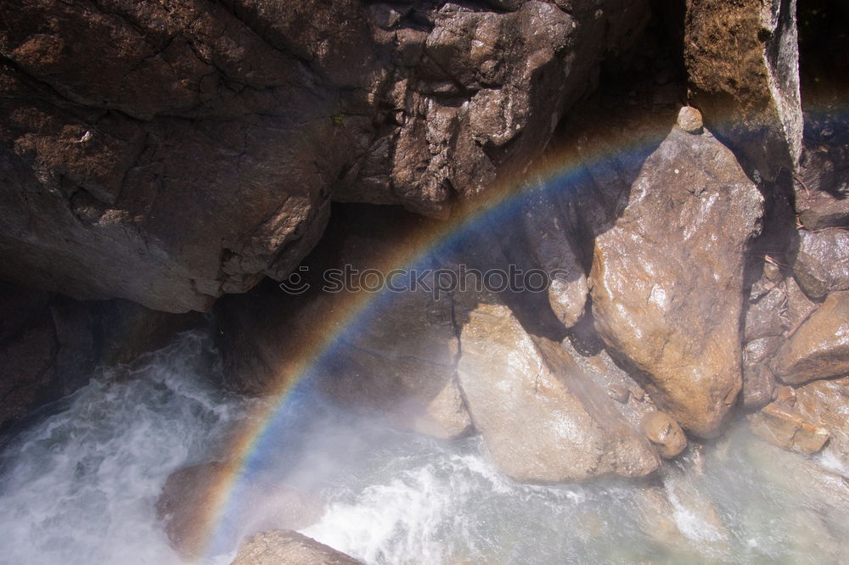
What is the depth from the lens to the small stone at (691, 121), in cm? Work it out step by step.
Edge pixels: (689, 106), (689, 133)
Physical span across the view ≈ 26.8 cm
Apparent span = 133 − 106 = 27 px
Focal length ≈ 480 px
Distance = focal length × physical span / apparent span = 480 × 26.8 / 27 = 476.4 cm
